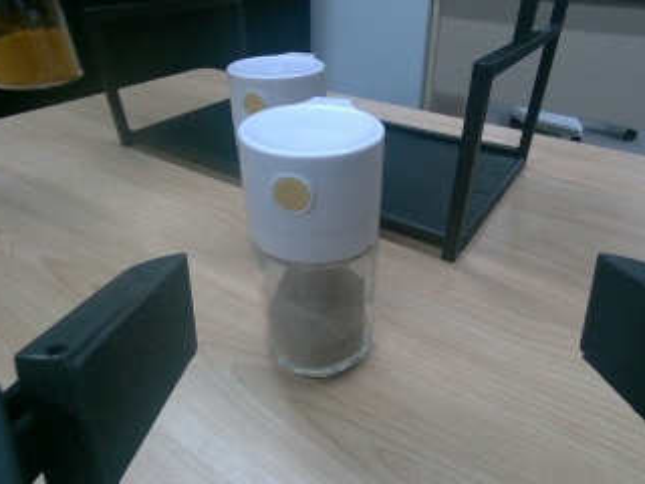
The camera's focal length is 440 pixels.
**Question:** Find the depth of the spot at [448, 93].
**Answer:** 1770mm

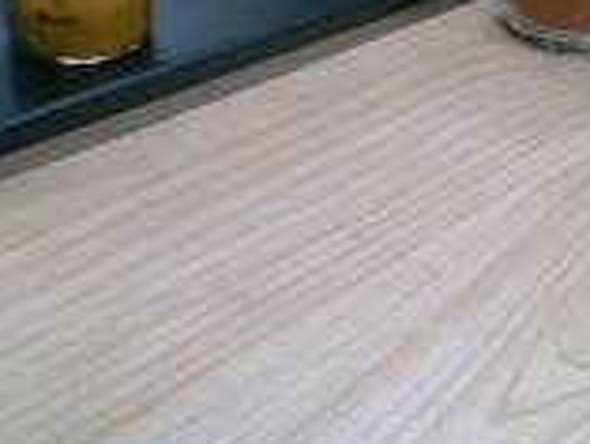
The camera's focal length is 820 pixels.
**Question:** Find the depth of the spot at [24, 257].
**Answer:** 258mm

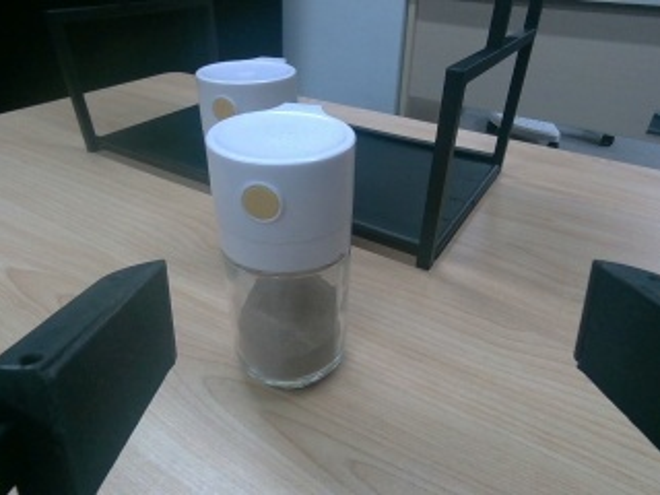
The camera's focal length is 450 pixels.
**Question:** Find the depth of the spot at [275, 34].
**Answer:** 1895mm

